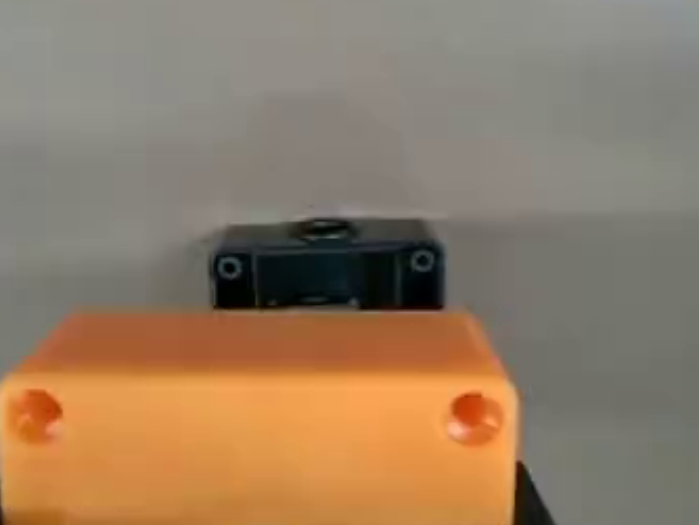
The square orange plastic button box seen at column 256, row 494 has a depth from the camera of 0.12 m.
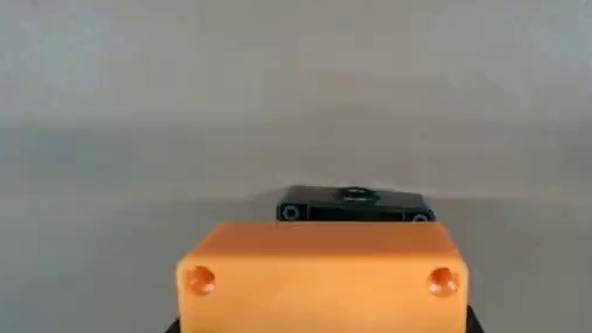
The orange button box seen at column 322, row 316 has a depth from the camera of 0.12 m.
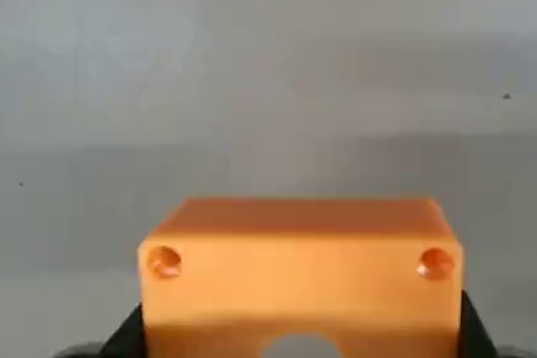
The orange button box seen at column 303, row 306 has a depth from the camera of 0.12 m.
